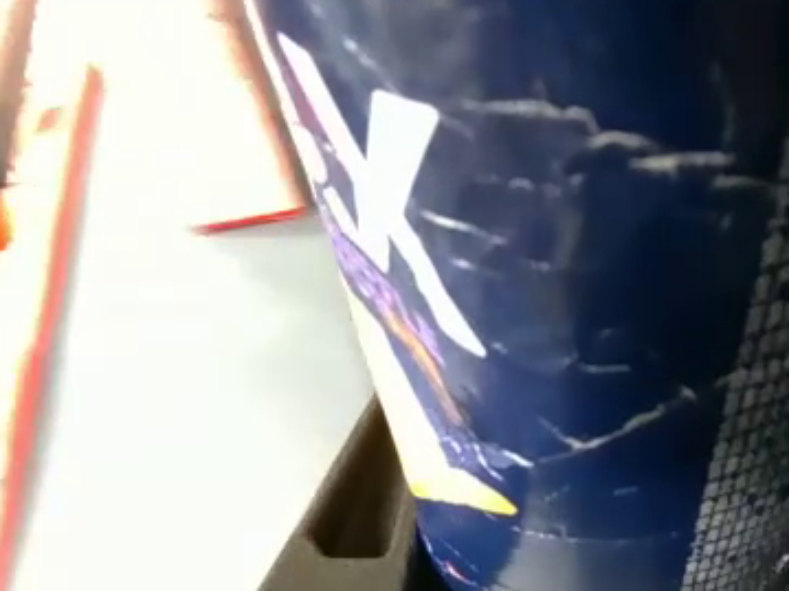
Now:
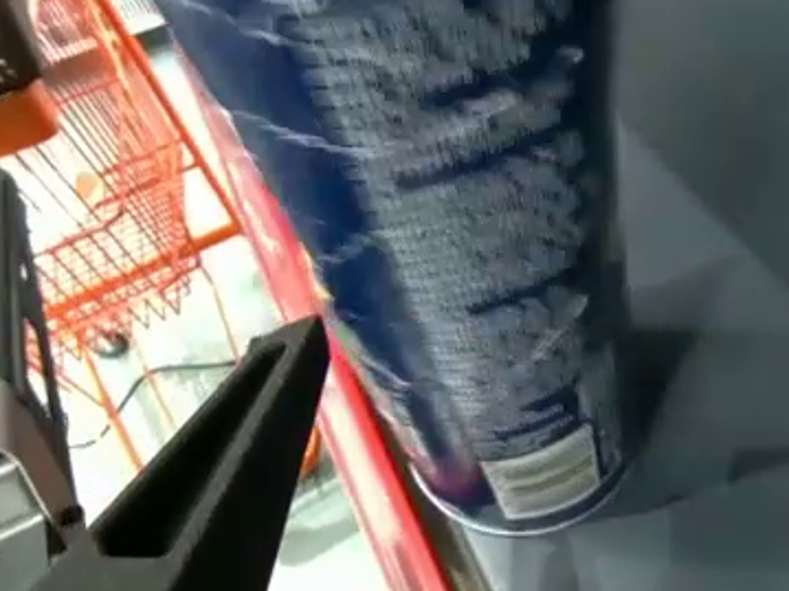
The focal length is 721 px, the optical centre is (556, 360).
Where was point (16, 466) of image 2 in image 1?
out of view
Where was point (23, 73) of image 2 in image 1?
out of view
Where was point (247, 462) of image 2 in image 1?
on the gripper
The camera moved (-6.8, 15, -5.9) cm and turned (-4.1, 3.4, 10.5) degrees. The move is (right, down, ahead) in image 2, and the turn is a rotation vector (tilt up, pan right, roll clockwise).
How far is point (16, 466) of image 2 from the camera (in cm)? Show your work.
In image 1: out of view, so can't triangulate
Estimated depth ≈ 35.2 cm
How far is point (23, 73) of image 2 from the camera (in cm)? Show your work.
In image 1: out of view, so can't triangulate
Estimated depth ≈ 58.5 cm
